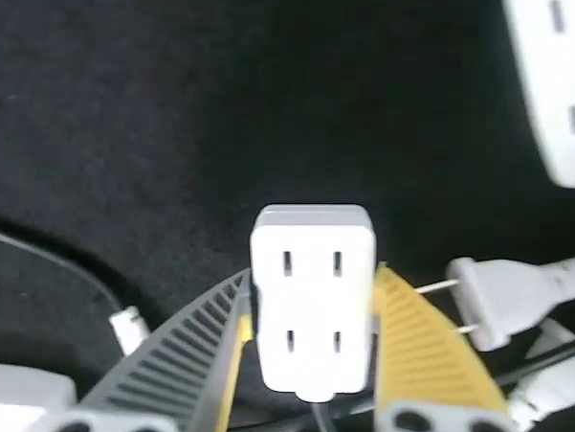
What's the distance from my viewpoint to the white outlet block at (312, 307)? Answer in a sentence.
The z-distance from the camera to the white outlet block at (312, 307) is 10.7 centimeters.

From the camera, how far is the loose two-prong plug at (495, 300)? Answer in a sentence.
Seen from the camera, the loose two-prong plug at (495, 300) lies at a depth of 11.2 centimeters.

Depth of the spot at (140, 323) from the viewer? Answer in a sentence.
From where the picture was taken, the spot at (140, 323) is about 13.1 centimeters away.

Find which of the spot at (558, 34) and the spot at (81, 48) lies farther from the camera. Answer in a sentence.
Out of the spot at (558, 34) and the spot at (81, 48), the one further from the camera is the spot at (81, 48).

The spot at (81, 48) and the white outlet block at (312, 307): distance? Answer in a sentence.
A straight line from the spot at (81, 48) to the white outlet block at (312, 307) would be 8.6 centimeters long.

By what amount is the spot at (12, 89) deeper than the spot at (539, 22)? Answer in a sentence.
The difference in camera distance, the spot at (12, 89) minus the spot at (539, 22), is 2.4 centimeters.

